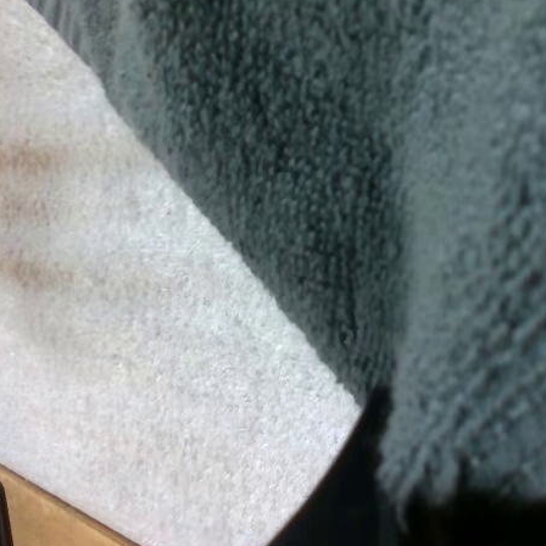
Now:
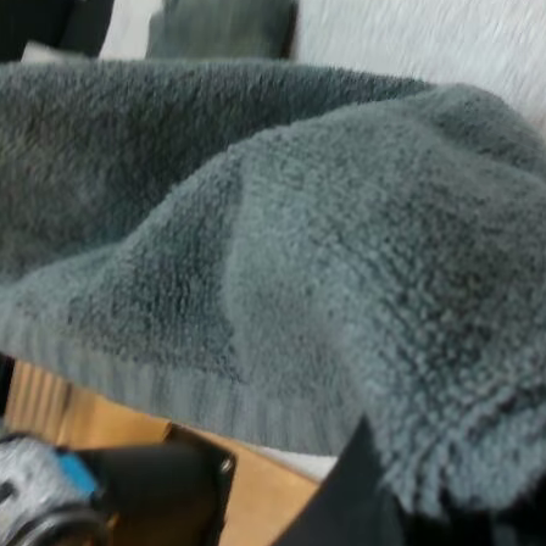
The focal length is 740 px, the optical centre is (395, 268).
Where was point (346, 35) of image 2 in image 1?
out of view
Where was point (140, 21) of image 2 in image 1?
out of view
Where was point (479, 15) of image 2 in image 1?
out of view
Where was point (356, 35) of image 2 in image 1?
out of view
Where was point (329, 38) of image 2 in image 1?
out of view
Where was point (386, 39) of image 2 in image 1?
out of view
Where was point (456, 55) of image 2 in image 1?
out of view
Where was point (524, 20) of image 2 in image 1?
out of view
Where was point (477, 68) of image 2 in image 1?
out of view
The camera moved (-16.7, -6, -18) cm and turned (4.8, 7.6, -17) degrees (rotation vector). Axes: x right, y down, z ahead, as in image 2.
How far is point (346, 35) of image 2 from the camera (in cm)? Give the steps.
Same point in image 1: out of view, so can't triangulate
Depth ~ 50.8 cm
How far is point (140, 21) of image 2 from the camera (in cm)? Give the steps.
Same point in image 1: out of view, so can't triangulate
Depth ~ 65.2 cm
